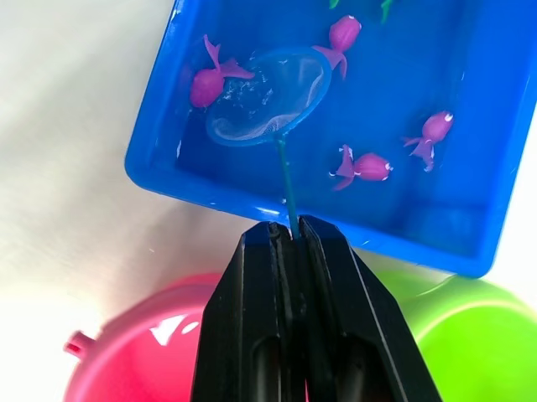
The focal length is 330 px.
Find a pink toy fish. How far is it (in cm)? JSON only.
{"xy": [346, 29], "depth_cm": 20.0}
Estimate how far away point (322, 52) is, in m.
0.202
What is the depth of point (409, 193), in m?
0.217
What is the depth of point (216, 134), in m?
0.195
